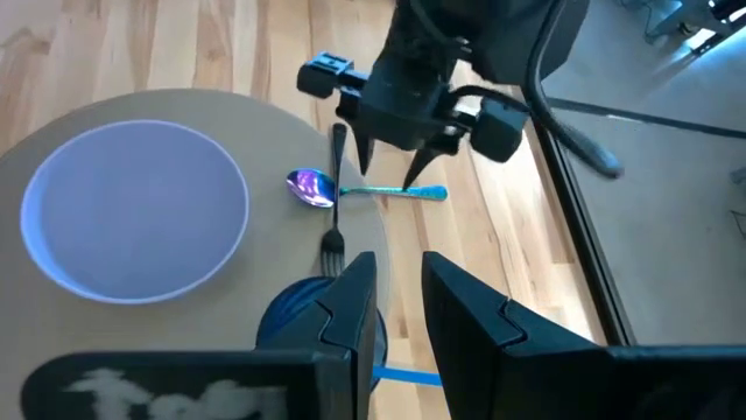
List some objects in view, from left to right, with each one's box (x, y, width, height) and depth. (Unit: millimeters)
1. round beige placemat: [0, 90, 389, 329], 292 mm
2. light purple plate: [21, 120, 228, 184], 336 mm
3. dark blue cup: [256, 276, 132, 115], 247 mm
4. iridescent spoon: [287, 168, 161, 40], 395 mm
5. black fork: [321, 123, 26, 155], 393 mm

